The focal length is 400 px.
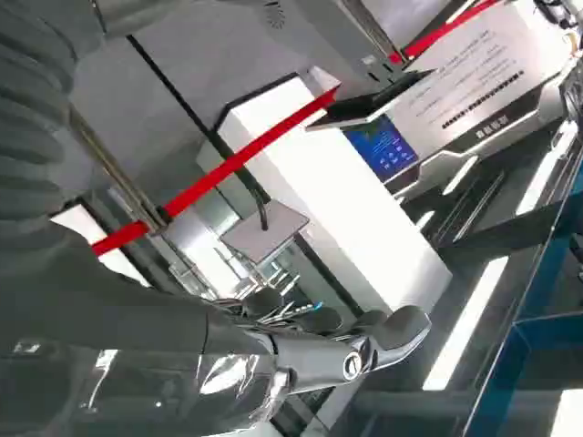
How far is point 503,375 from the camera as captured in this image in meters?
2.04

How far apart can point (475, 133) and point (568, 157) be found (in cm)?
348.3

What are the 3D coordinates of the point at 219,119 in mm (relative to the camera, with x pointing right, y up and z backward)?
(-670, 926, -3777)

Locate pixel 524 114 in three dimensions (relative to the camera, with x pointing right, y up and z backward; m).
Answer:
(4.230, 1.904, -6.774)

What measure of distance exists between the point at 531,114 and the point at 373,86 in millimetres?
6827

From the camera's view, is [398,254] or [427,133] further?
[427,133]

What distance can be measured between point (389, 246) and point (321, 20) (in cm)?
280.4

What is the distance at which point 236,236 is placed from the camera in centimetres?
159.8

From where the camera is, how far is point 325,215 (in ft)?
11.92

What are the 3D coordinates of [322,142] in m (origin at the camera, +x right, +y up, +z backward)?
(0.320, 0.761, -3.940)

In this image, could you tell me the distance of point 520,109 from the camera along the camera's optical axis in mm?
6769

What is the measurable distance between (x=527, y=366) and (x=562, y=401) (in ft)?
1.59

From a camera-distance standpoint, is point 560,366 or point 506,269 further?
point 506,269

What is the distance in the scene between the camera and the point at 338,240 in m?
3.60

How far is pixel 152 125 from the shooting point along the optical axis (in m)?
3.01

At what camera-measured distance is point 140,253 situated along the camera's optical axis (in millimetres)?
3376

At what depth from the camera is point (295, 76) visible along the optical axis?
13.663 feet

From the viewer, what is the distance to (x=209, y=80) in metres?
2.95

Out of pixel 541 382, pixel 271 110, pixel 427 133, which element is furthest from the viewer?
pixel 427 133

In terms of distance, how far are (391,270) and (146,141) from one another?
244.7 cm

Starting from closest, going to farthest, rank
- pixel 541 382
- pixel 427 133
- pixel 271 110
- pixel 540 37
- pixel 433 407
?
pixel 541 382 → pixel 433 407 → pixel 271 110 → pixel 540 37 → pixel 427 133

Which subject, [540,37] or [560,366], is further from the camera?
[540,37]

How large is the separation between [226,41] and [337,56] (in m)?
1.50
